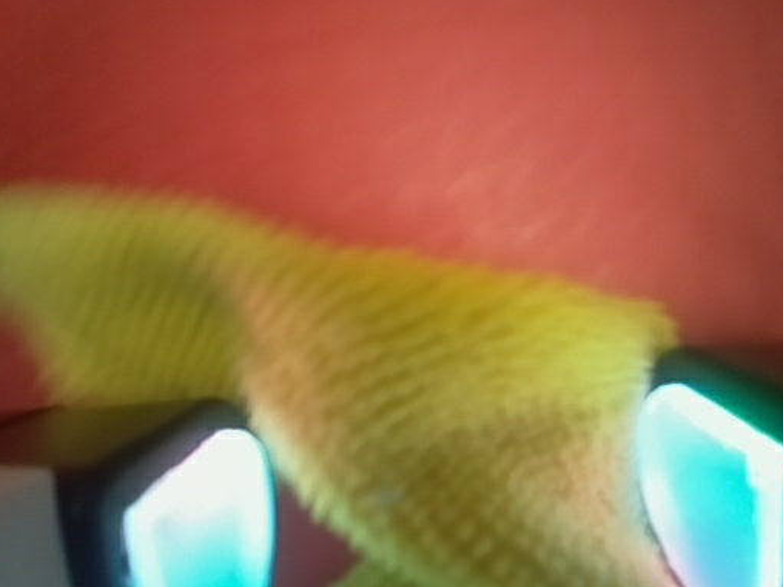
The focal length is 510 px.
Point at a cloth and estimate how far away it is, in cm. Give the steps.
Pixel: (435, 413)
Edges: (27, 338), (629, 470)
Apparent size = sqrt((629 - 27)**2 + (470 - 338)**2) = 616 px
Real size ~ 10.1 cm
Distance = focal length * real size / apparent size = 510 * 10.1 / 616 = 8.4 cm
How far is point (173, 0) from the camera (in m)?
0.088
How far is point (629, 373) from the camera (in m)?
0.081
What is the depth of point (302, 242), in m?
0.085
